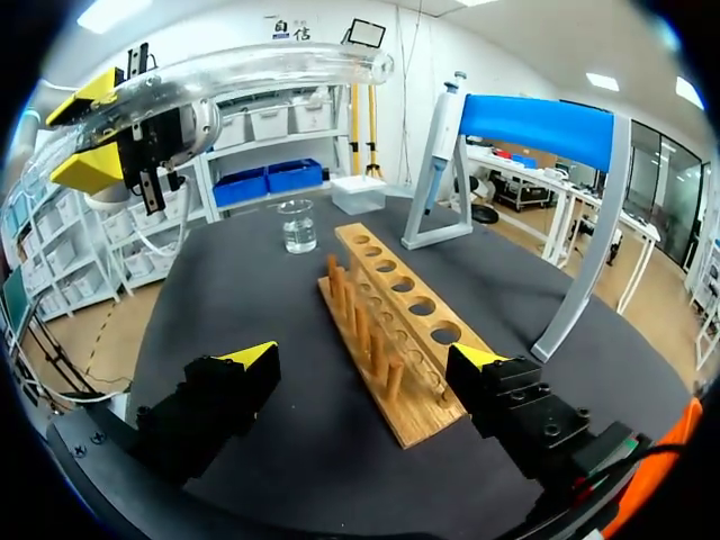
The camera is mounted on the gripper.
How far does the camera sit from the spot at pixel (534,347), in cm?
approximately 20.3 cm
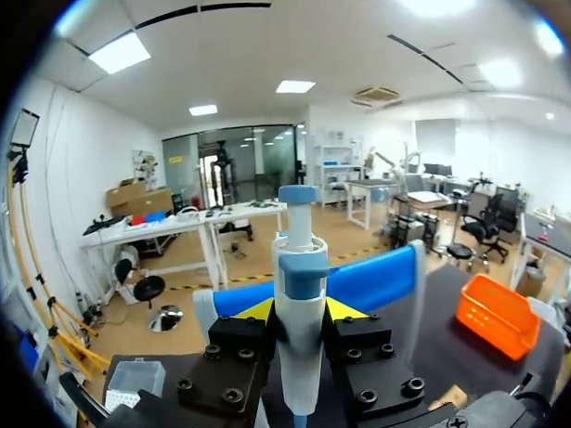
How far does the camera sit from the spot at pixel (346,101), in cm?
approximately 398.9 cm
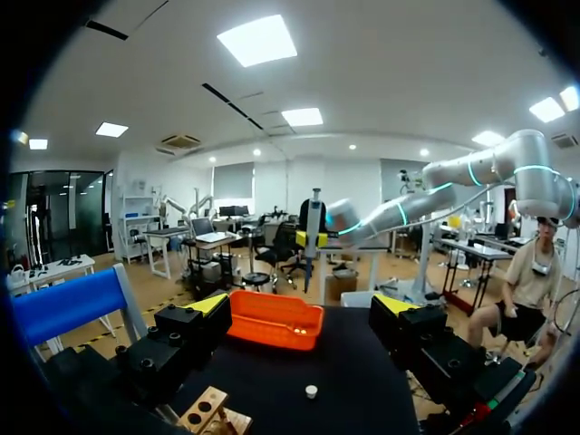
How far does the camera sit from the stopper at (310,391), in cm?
approximately 26.8 cm
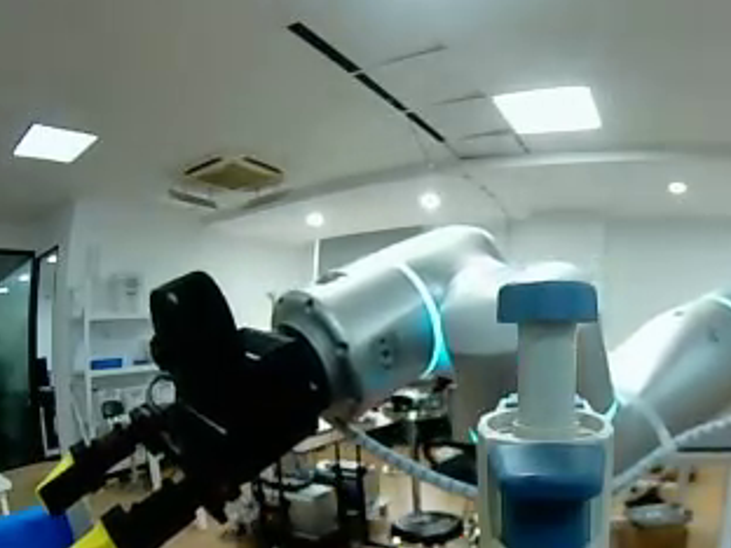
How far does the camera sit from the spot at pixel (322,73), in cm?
approximately 273.9 cm
